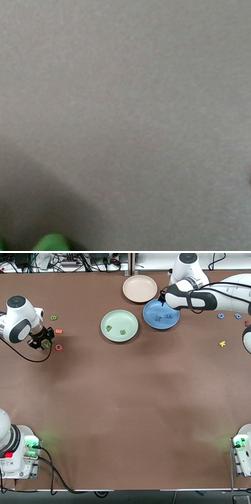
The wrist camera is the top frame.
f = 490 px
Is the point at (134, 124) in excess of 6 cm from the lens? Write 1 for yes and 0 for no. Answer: 1
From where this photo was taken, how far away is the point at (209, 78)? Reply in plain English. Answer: The point at (209, 78) sits 15 cm from the camera.
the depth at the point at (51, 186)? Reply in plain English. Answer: Looking through the camera, the point at (51, 186) is about 15 cm away.
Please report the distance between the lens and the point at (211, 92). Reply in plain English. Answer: The distance between the lens and the point at (211, 92) is 15 cm.
